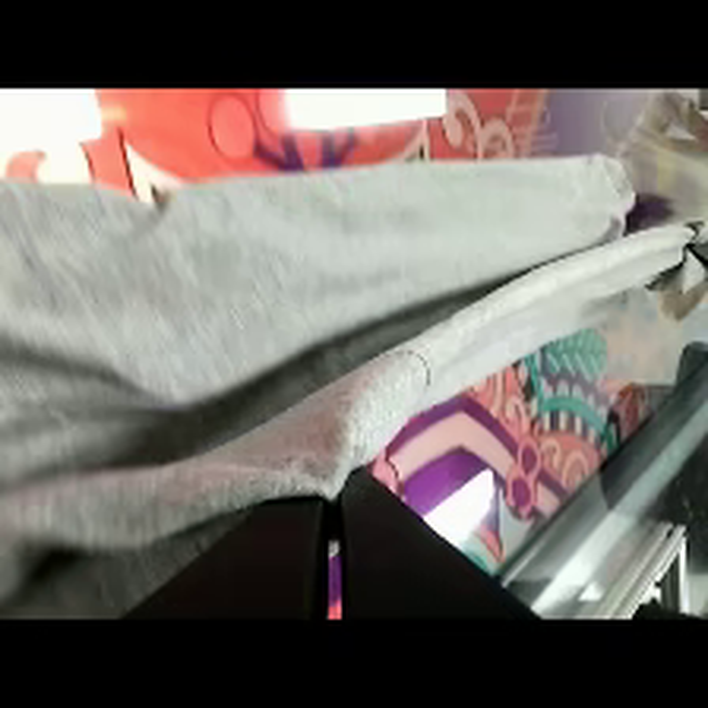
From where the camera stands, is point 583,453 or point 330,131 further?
point 583,453

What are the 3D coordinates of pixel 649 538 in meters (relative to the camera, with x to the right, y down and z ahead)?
(0.346, 0.187, 0.824)

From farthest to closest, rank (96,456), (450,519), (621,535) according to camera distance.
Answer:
1. (621,535)
2. (450,519)
3. (96,456)

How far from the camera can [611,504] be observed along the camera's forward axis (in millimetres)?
748

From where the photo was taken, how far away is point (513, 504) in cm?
59.9

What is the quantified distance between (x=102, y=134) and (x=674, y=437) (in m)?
0.765

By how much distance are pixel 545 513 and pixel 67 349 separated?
46.2 centimetres

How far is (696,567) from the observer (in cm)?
96.1

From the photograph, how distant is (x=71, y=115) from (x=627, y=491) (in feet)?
2.182

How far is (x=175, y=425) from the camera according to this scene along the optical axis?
34.1cm

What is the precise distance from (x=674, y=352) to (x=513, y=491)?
15.48 inches

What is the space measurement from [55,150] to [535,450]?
0.452m

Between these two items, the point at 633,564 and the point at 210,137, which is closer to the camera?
the point at 210,137

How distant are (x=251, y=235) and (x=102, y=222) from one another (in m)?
0.076

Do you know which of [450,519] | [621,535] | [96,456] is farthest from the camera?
[621,535]

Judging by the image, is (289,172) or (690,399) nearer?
(289,172)

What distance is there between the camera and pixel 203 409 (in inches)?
13.78

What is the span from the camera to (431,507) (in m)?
0.512

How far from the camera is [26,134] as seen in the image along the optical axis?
0.294 metres

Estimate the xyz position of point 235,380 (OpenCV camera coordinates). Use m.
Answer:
(-0.045, 0.007, 0.361)

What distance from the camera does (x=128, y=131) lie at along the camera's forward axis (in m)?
0.327

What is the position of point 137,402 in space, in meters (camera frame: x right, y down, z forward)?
(-0.083, 0.016, 0.327)

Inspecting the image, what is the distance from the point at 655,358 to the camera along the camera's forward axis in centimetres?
83.1
